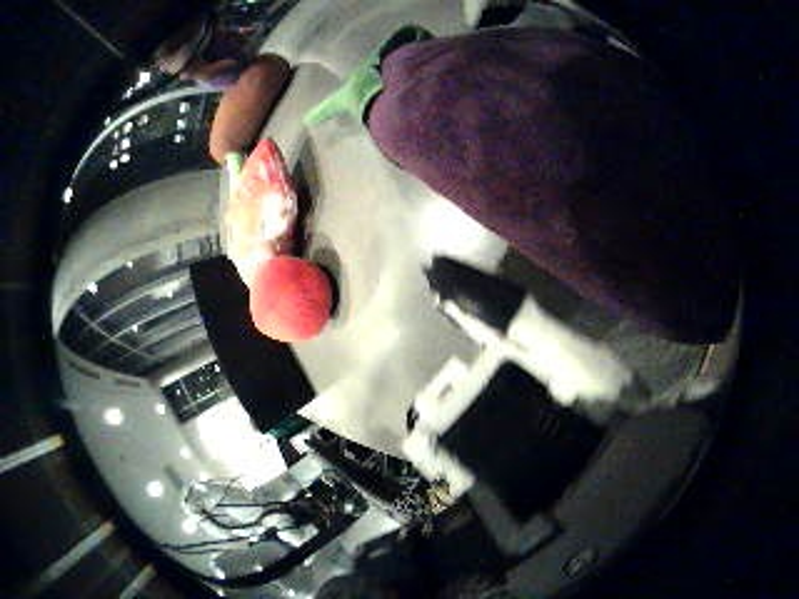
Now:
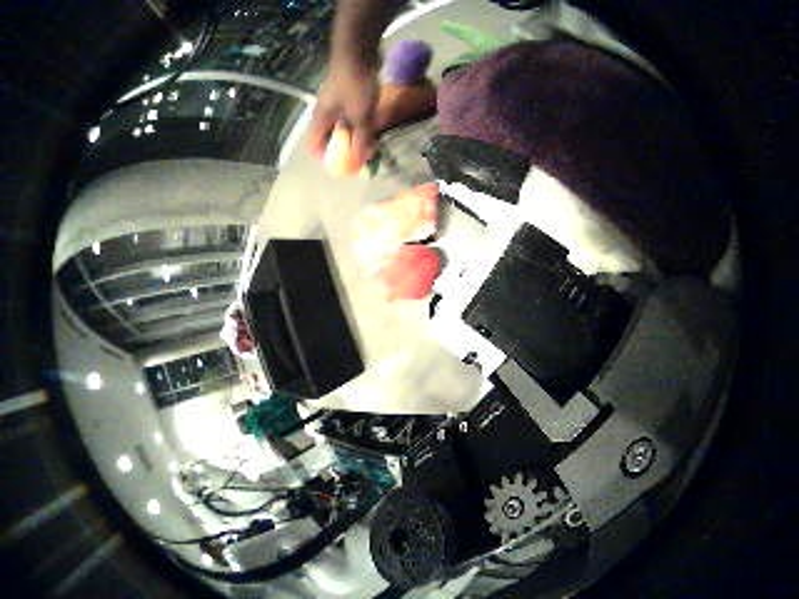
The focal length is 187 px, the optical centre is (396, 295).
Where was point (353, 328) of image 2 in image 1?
[292, 350]
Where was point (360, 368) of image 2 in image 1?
[309, 394]
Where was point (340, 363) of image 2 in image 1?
[282, 393]
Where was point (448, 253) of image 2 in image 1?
[339, 255]
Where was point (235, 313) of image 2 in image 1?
hidden
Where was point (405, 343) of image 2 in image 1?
[334, 378]
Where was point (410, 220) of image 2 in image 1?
[255, 218]
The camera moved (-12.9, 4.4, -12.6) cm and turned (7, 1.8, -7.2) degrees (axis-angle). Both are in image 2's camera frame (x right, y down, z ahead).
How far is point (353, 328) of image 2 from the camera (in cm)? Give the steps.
Same point in image 1: (292, 350)
Lens distortion: too large to triangulate
Depth by eye ≈ 44.4 cm
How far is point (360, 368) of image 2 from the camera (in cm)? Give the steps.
Same point in image 1: (309, 394)
Lens distortion: too large to triangulate
Depth by eye ≈ 43.2 cm
